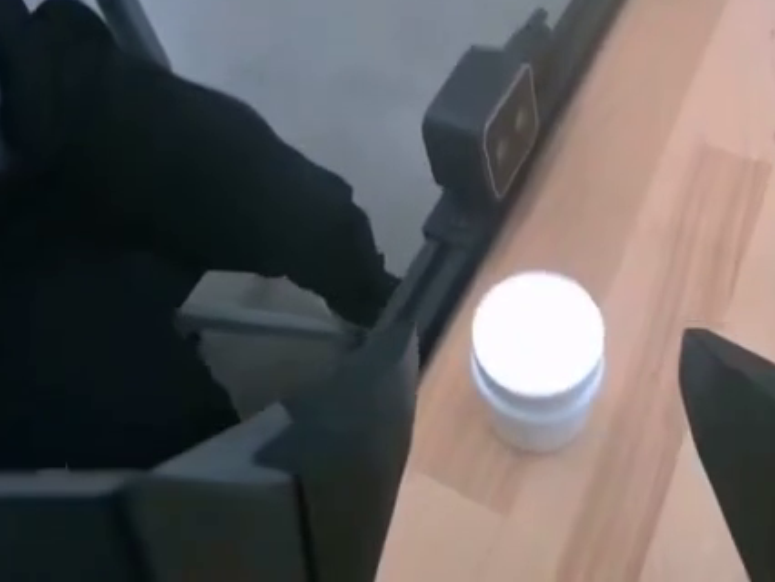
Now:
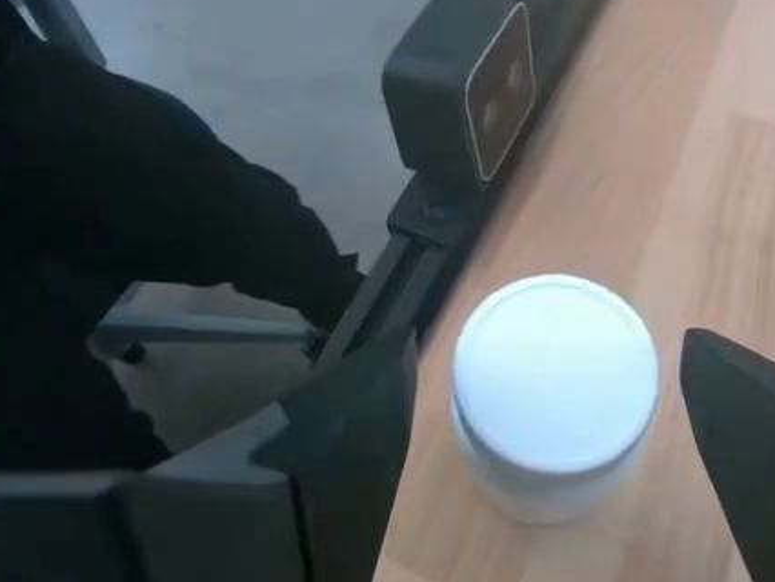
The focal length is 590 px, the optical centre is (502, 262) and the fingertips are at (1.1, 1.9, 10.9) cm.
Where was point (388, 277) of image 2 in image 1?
[422, 273]
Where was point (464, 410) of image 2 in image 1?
[480, 359]
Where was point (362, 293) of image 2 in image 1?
[402, 286]
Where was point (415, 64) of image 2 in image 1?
[447, 114]
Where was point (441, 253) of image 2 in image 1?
[463, 254]
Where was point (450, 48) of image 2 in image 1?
[472, 104]
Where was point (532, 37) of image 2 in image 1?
[535, 87]
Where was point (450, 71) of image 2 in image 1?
[472, 122]
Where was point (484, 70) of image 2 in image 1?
[498, 120]
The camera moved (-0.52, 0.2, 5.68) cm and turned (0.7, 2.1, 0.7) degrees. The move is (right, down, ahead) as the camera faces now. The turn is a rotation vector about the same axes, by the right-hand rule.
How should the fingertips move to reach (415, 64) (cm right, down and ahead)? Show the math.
Same point in image 1: (447, 114)
Lens distortion: small
Corrected for the turn = (447, 114) rotated by (-0.7, -2.1, -0.7) degrees = (424, 122)
Parallax in y = 122 − 64 = 58 px
Pixels from centre = 122 − 262 = -140 px
Depth = (focal length × move down − pixels from centre × move ahead) / parallax = (590 × 0.2 − (-140) × 5.68) / 58 = (118 − (-795.2)) / 58 = 913.2 / 58 = 15.7 cm
Right of the camera = (x − centre x) × depth / focal length = (415 − 502) × 15.7 / 590 = -2.3 cm
Down from the camera = (y − centre y) × depth / focal length = (64 − 262) × 15.7 / 590 = -5.3 cm
From the fingertips = (right, down, depth) − fingertips = (-2.3, -5.3, 15.7) − (1.1, 1.9, 10.9) = (-3.4, -7.2, 4.8) cm
Is that point where the fingertips would close? no
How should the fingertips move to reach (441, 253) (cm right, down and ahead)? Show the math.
Same point in image 1: (463, 254)
Lens distortion: small
Corrected for the turn = (463, 254) rotated by (-0.7, -2.1, -0.7) degrees = (441, 262)
Parallax in y = 262 − 253 = 9 px, too small to triangulate
Depth by eye ≈ 18.3 cm
Right of the camera = (x − centre x) × depth / focal length = (441 − 502) × 18.3 / 590 = -1.9 cm
Down from the camera = (y − centre y) × depth / focal length = (253 − 262) × 18.3 / 590 = -0.3 cm
From the fingertips = (right, down, depth) − fingertips = (-1.9, -0.3, 18.3) − (1.1, 1.9, 10.9) = (-3.0, -2.2, 7.4) cm
Is that point where the fingertips would close? no
